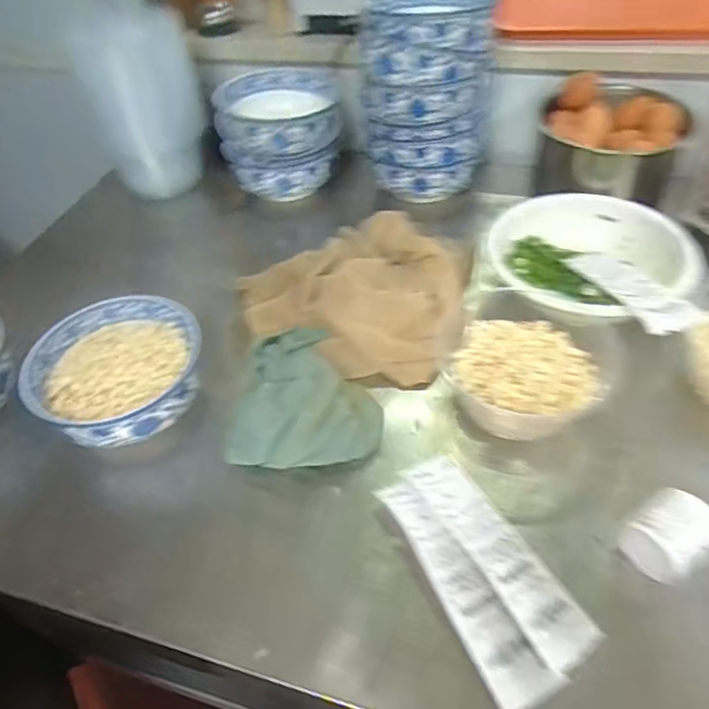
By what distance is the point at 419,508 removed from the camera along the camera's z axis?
519mm

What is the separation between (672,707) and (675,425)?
0.949 feet

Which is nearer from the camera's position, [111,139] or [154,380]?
[154,380]

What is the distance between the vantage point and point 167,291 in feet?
3.483

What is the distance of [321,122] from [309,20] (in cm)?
20.2

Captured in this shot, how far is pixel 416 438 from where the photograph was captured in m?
0.583

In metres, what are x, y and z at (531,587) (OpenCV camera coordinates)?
(0.141, 0.185, 0.471)

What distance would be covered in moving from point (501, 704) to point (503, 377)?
27.6 centimetres

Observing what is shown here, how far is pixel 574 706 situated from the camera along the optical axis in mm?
423

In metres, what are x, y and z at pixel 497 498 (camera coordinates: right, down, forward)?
(0.128, 0.130, 0.529)

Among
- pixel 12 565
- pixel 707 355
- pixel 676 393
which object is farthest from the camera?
pixel 676 393

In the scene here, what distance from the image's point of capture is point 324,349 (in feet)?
2.068

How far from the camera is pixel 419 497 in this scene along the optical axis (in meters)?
0.527

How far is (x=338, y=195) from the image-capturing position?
932 mm

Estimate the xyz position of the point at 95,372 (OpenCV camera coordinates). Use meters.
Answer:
(-0.261, 0.018, 0.578)

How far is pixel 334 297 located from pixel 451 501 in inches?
10.20

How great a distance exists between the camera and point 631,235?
2.356 ft

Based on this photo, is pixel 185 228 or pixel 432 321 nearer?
pixel 432 321

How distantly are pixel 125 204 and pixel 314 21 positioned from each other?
433mm

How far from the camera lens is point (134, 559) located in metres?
0.522

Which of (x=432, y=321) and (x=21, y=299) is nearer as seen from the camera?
(x=432, y=321)

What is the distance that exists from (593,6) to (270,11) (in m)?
0.516

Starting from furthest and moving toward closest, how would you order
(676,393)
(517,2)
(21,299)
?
(517,2) > (21,299) > (676,393)
